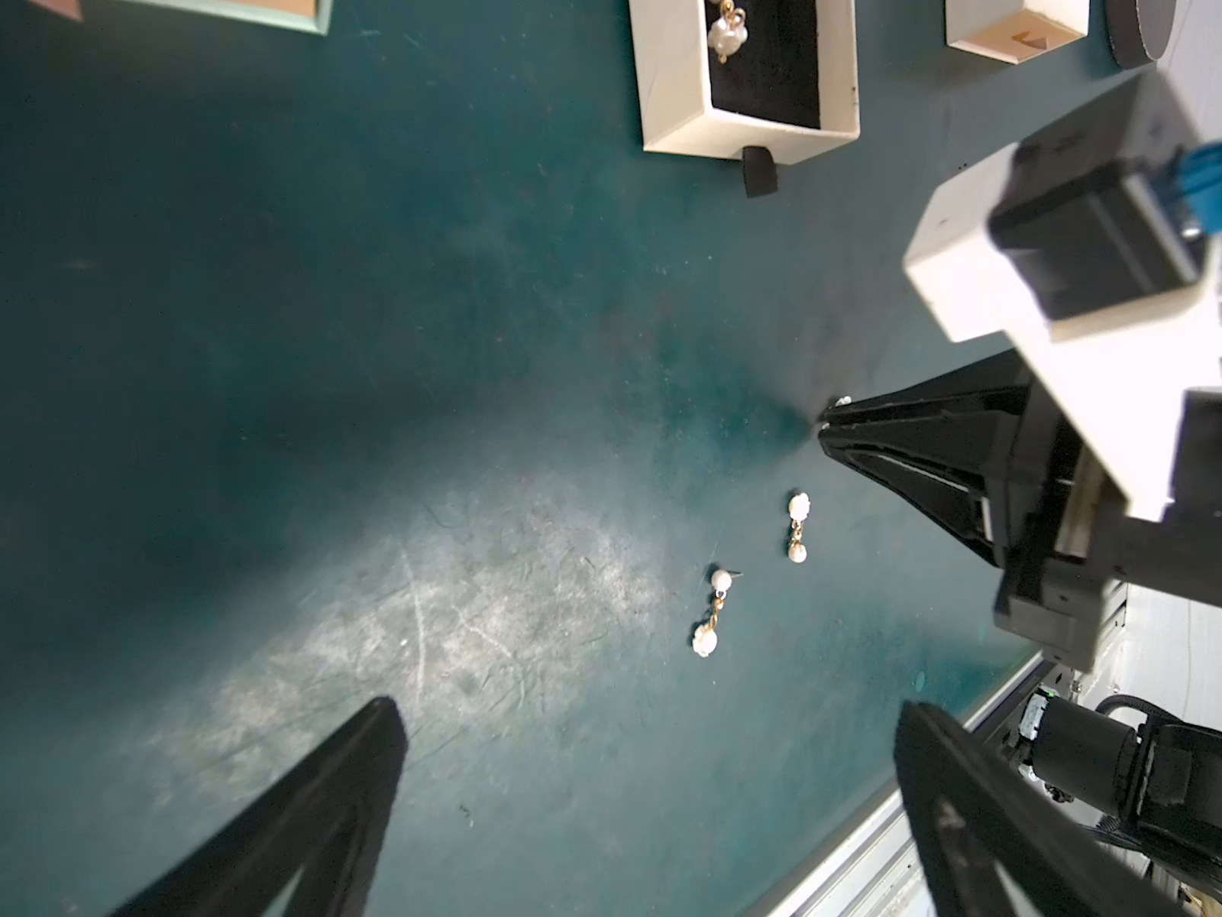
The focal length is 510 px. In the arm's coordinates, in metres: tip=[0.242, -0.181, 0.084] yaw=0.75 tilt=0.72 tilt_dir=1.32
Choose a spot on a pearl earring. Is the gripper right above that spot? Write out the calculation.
Pearl earring: at (799, 504)
Spot straight below the gripper: (507, 604)
Error right in the image ≈ 0.133 m
Error up in the image ≈ 0.013 m
Image right, in the arm's axes = (cos(yaw), sin(yaw)) = (cos(0.75), sin(0.75)) = (0.732, 0.682)
Image up, in the arm's axes = (-sin(yaw), cos(yaw)) = (-0.682, 0.732)
Move = error right * image right + error up * image up = 0.133 * (0.732, 0.682) + 0.013 * (-0.682, 0.732) = (0.088, 0.100) m
Goal = tip + move = (0.242, -0.181) + (0.088, 0.100) = (0.330, -0.081) m
Length of the move = sqrt(0.088^2 + 0.100^2) = 0.133 m
Lined up (within 0.02 m)? 0.133 >= 0.02, so no
